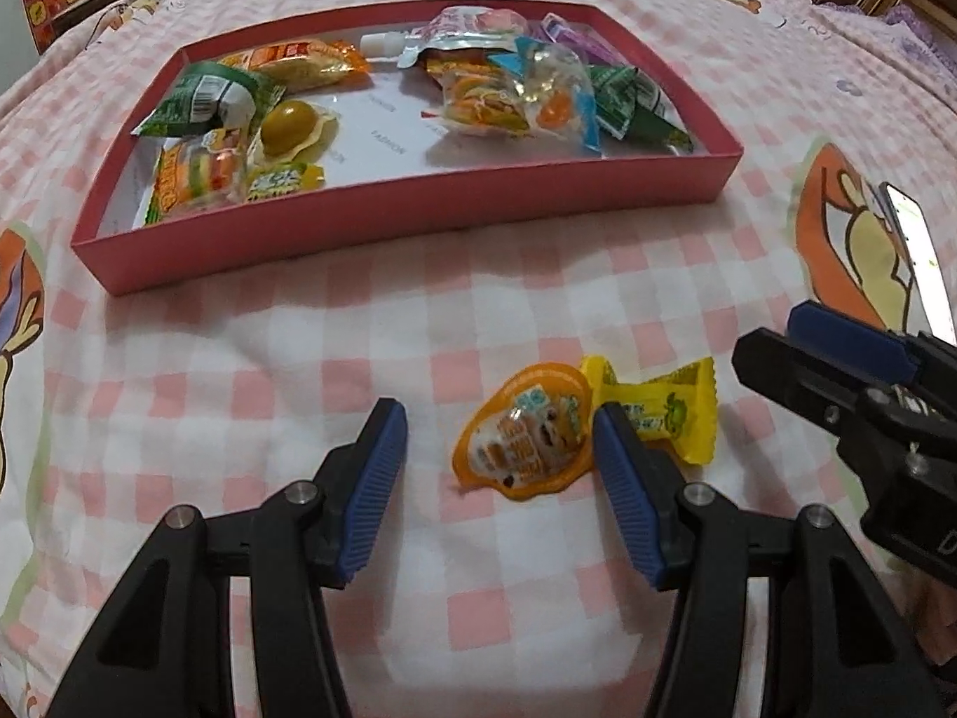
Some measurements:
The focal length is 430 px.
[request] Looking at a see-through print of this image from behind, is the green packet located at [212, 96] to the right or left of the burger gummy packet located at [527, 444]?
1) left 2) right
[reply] 2) right
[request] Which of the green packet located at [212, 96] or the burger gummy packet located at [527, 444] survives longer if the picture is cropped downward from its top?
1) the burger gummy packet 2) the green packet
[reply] 1) the burger gummy packet
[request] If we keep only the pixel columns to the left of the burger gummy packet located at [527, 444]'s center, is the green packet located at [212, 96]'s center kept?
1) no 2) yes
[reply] 2) yes
